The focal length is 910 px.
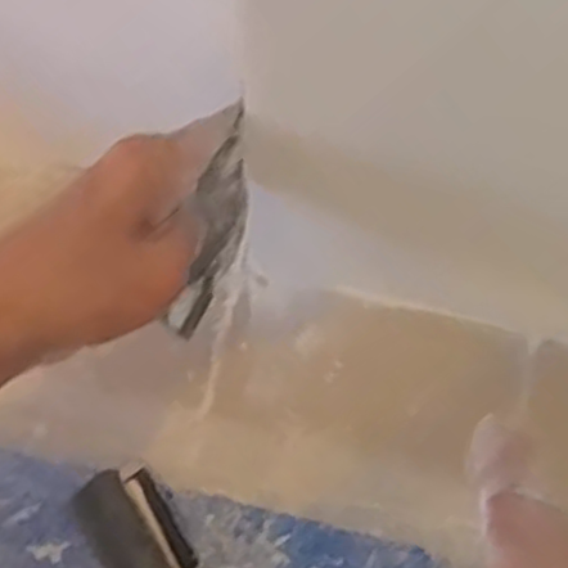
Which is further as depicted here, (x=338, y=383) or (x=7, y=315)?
(x=338, y=383)

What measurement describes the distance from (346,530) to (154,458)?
13.1cm

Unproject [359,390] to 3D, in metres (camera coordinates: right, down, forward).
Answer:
(0.049, 0.070, 0.598)

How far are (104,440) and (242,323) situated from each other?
118mm

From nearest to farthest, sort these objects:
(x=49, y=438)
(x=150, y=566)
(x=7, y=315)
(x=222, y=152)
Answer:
(x=7, y=315), (x=222, y=152), (x=150, y=566), (x=49, y=438)

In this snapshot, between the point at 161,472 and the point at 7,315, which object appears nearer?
the point at 7,315

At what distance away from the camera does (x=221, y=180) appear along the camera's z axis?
16.40 inches

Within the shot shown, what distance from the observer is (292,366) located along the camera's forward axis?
1.978 ft

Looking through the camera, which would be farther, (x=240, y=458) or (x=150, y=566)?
(x=240, y=458)

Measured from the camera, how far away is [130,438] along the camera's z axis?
58.3 centimetres

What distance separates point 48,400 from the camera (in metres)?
0.596

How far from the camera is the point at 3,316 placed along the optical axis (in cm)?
33.4

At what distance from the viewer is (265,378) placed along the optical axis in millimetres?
600

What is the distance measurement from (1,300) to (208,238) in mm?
123

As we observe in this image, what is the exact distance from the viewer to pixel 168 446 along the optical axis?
0.583 metres

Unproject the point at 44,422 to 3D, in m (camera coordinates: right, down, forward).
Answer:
(-0.156, 0.090, 0.589)

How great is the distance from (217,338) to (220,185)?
205mm

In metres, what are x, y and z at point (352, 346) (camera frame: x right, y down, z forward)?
(0.046, 0.042, 0.606)

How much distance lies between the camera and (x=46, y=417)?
1.937ft

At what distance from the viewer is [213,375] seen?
1.959 ft

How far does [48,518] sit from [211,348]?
0.491 ft

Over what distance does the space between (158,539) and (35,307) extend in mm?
242

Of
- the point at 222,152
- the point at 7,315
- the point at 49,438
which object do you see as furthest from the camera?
the point at 49,438
